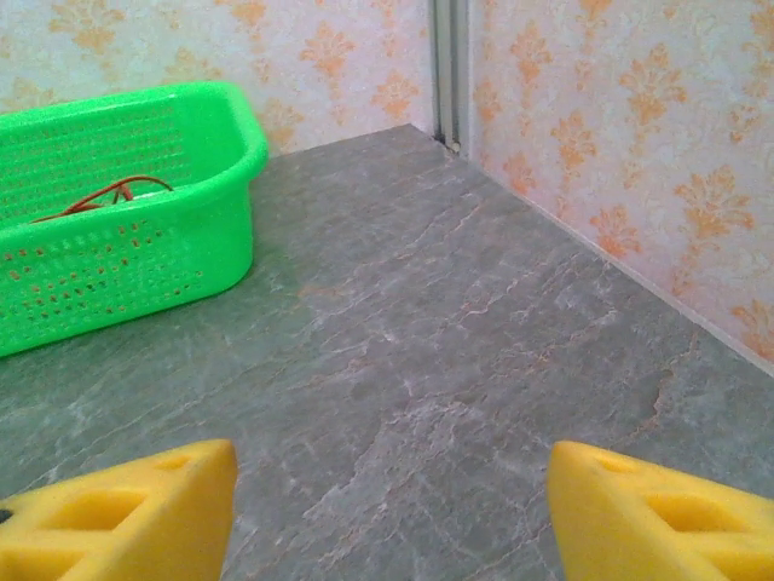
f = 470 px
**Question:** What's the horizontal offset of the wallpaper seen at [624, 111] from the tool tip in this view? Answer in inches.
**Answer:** 7.0 in right

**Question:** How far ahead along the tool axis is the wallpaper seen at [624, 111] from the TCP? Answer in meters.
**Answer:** 0.314 m

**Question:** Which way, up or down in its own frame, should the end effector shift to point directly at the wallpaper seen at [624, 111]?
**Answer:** up

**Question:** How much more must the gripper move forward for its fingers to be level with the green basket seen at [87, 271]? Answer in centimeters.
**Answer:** 18.9 cm

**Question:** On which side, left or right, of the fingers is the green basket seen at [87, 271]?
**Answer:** left

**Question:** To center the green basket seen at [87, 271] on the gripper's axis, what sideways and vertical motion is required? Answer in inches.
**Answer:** 7.2 in left; 1.7 in down

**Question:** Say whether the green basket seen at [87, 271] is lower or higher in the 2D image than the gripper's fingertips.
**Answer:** higher

